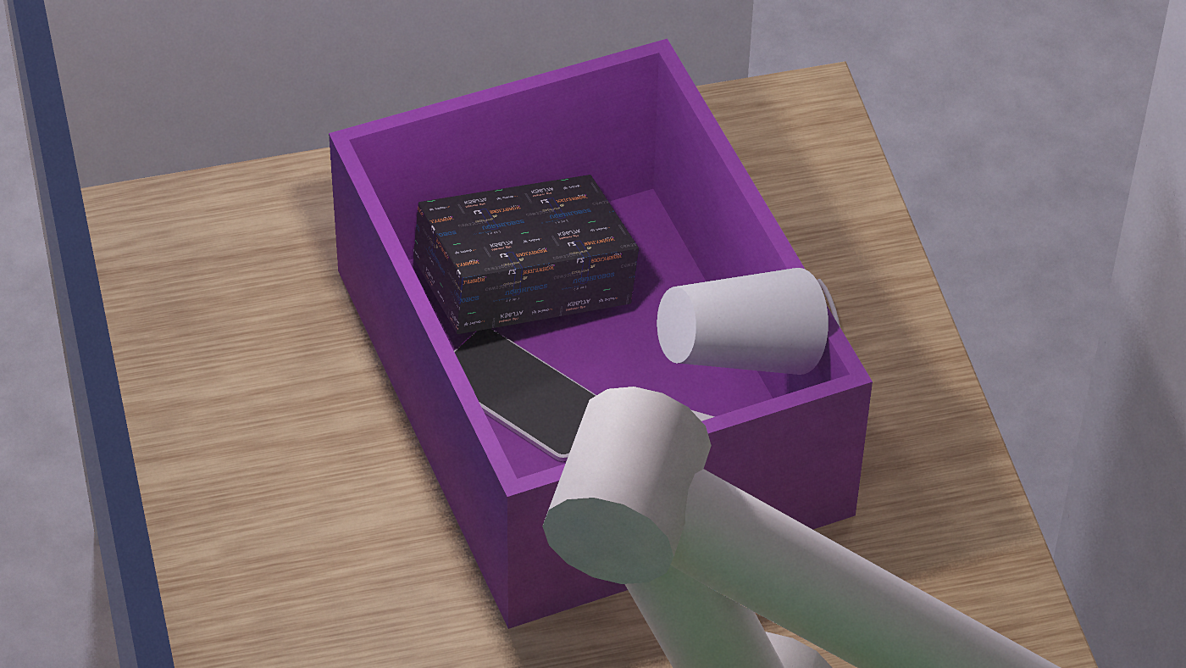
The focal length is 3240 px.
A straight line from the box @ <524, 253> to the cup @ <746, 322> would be 0.26m long.
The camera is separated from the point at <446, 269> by 2.67m.
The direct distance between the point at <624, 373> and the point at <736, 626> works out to 0.48m.
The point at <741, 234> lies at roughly 2.64m from the camera.
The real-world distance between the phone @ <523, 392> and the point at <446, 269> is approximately 0.12m.
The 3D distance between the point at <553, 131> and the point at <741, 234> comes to 0.20m.
